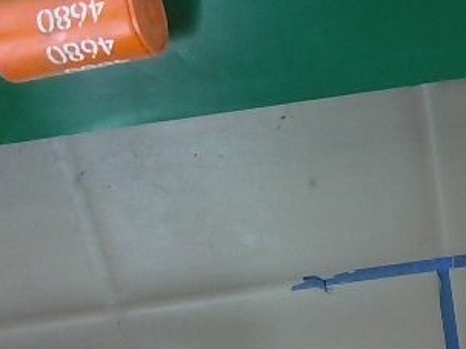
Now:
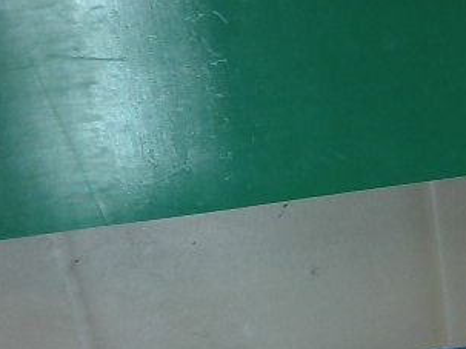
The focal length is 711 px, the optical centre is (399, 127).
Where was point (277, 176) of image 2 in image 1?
[273, 78]
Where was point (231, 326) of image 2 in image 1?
[234, 236]
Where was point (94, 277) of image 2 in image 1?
[100, 188]
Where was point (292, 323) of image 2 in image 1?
[294, 233]
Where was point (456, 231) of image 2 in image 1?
[451, 141]
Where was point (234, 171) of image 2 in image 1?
[231, 74]
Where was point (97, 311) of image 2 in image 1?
[104, 222]
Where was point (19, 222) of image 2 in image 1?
[24, 125]
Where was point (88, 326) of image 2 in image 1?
[96, 237]
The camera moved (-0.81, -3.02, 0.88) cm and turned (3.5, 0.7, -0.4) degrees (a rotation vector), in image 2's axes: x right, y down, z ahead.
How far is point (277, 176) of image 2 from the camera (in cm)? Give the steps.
Same point in image 1: (273, 78)
Lens distortion: small
With the camera's turn undone = (273, 78) rotated by (-3.5, -0.7, 0.4) degrees = (265, 121)
Parallax in y = 121 - 176 = -55 px
Pixels from centre = 121 - 127 = -6 px
Depth = (focal length * move down - pixels from centre * move ahead) / parallax = (711 * (-3.02) - (-6) * 0.88) / (-55) = (-2147.22 - (-5.28)) / (-55) = -2141.94 / (-55) = 38.9 cm
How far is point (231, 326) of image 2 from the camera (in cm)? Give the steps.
Same point in image 1: (234, 236)
Lens distortion: small
With the camera's turn undone = (234, 236) rotated by (-3.5, -0.7, 0.4) degrees = (222, 280)
Parallax in y = 280 - 326 = -46 px
Pixels from centre = 280 - 127 = 153 px
Depth = (focal length * move down - pixels from centre * move ahead) / parallax = (711 * (-3.02) - 153 * 0.88) / (-46) = (-2147.22 - 134.64) / (-46) = -2281.86 / (-46) = 49.6 cm
